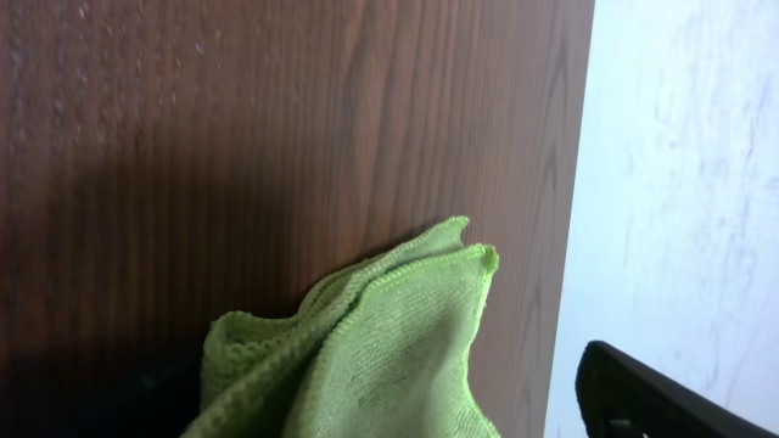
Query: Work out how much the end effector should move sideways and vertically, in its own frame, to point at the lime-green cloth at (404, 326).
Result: 0.5 centimetres to the right, then 2.4 centimetres down
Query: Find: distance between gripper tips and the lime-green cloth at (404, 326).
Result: about 4.6 centimetres
